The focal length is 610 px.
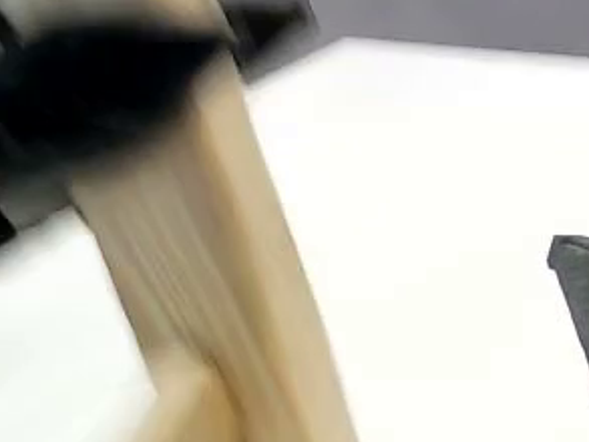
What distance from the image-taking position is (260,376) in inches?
4.81

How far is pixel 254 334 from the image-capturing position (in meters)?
0.12

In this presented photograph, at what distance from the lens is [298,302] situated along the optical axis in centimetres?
12.7

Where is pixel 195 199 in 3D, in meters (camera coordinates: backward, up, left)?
(-0.105, 0.004, 0.017)

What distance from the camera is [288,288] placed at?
0.404 feet

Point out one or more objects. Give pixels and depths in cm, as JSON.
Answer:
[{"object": "leg", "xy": [236, 272], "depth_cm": 11.4}]

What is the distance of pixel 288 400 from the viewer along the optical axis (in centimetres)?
12.2

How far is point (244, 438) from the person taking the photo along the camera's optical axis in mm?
131

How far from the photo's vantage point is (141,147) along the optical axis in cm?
9.6

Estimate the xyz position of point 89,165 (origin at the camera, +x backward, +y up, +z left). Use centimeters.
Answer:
(-10.1, 0.9, 3.5)

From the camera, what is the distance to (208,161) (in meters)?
0.10
